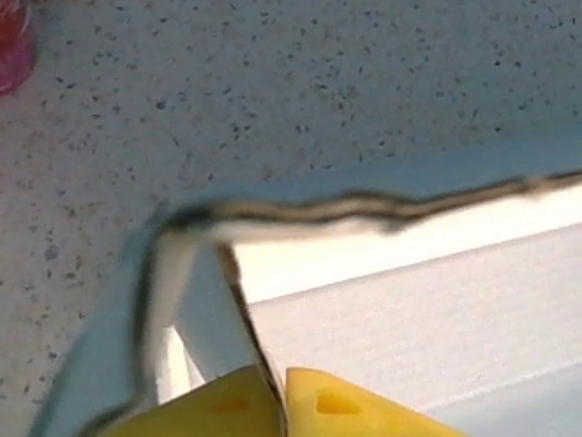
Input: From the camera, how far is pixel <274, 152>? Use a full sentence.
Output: From the viewpoint of this photo, pixel <274, 152> is 24.3 cm away.
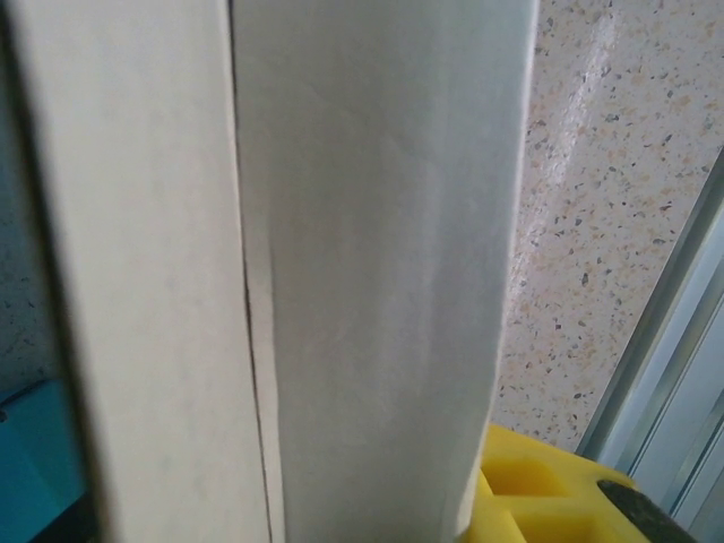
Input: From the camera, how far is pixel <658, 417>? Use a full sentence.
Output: From the viewpoint of this photo, pixel <658, 417> is 19.5 cm away.
